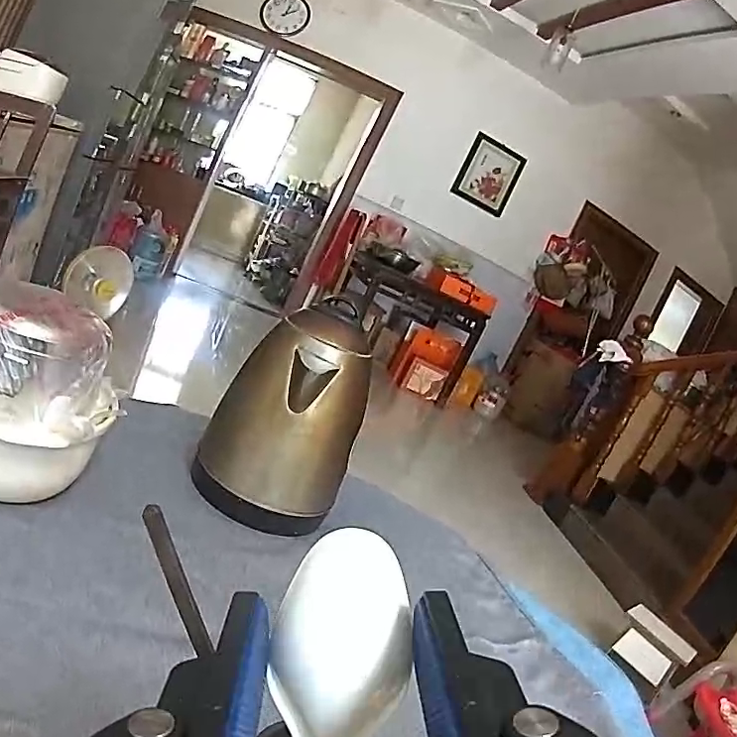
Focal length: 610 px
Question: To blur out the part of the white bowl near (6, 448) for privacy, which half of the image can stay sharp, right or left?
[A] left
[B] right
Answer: B

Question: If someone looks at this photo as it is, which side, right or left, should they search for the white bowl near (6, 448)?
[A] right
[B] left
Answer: B

